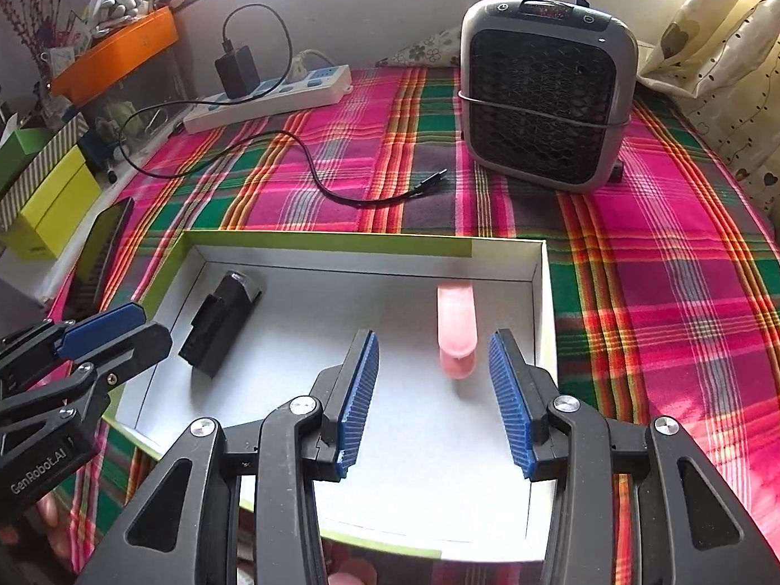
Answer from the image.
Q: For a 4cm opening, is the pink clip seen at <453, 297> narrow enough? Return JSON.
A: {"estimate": true}
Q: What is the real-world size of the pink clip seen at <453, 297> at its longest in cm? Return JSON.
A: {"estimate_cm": 4.8}
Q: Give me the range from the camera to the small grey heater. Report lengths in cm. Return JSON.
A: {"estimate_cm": 17.8}
